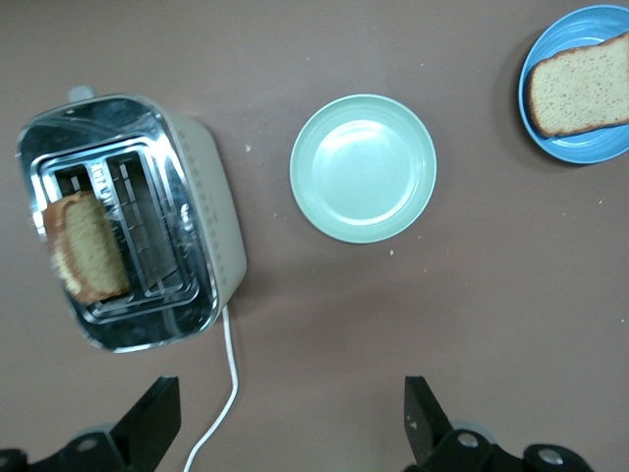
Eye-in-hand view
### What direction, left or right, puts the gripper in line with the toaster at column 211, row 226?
left

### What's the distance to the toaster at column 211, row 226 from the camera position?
40.6 cm

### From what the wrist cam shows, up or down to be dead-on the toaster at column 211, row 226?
up

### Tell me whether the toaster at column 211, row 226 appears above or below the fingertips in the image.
above

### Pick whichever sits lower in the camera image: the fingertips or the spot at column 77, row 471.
the spot at column 77, row 471

